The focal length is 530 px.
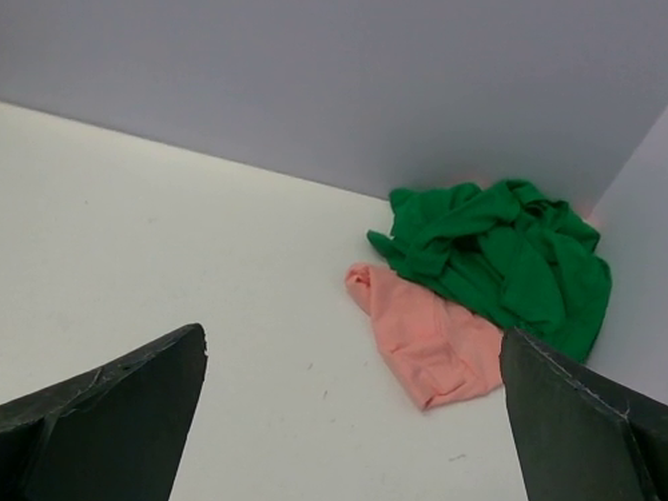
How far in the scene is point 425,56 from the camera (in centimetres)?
61.1

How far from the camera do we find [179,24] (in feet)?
2.098

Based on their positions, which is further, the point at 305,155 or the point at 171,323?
the point at 305,155

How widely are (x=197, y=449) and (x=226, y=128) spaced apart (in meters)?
0.428

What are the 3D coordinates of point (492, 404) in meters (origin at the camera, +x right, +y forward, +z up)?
(0.177, 0.571, -0.172)

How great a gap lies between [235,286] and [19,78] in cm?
42.4

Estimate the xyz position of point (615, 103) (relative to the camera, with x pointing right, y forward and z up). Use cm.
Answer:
(33.3, 60.4, 17.4)

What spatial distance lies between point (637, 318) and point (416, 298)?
0.248 m

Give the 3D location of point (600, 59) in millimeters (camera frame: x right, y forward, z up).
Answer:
(298, 573, 214)

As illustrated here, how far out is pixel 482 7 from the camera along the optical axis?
560mm

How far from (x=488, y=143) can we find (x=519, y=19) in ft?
0.526

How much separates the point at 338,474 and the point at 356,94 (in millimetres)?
443

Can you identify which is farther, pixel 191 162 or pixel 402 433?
pixel 191 162

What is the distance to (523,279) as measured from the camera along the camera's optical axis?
0.631 meters

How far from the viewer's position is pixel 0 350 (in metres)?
0.525

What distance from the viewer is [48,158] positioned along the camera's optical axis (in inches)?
27.86

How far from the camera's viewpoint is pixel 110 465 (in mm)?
98

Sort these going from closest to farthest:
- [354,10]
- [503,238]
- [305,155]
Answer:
[354,10], [503,238], [305,155]

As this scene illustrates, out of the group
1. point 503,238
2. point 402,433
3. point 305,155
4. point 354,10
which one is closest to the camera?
point 402,433

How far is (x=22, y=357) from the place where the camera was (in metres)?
0.523

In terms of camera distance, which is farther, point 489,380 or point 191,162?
point 191,162

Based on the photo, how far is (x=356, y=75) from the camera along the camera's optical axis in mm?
644

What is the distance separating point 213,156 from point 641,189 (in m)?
0.568
